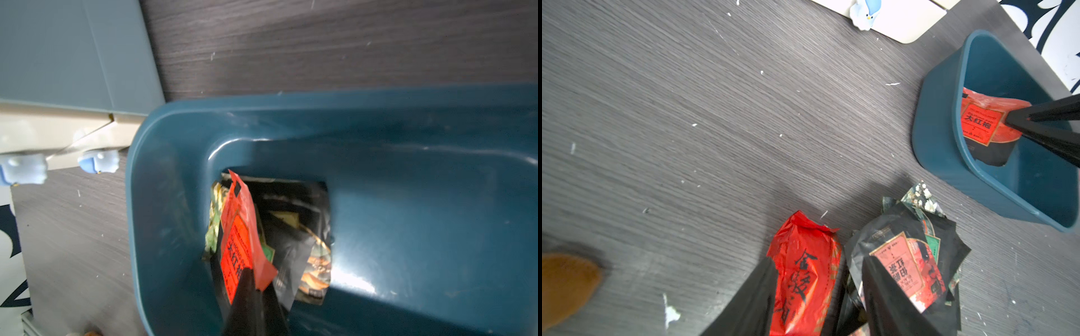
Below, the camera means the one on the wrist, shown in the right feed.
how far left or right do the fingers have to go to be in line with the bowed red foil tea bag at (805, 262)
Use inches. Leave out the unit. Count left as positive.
0.3
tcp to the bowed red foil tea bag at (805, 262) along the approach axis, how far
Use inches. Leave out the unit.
1.1
